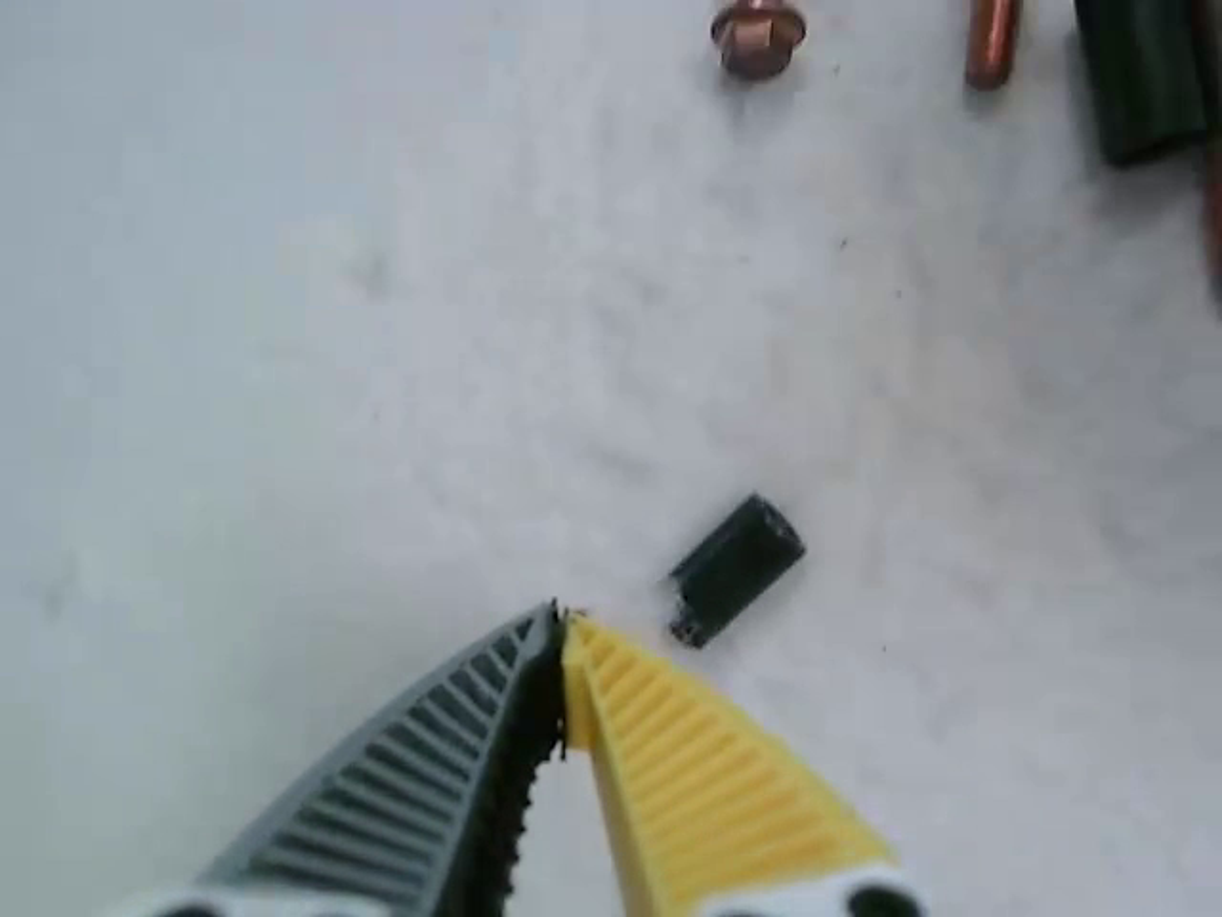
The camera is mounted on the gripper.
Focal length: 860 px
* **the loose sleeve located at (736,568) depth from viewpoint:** 0.19 m
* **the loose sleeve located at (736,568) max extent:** 0.03 m
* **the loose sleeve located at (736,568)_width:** 0.02 m
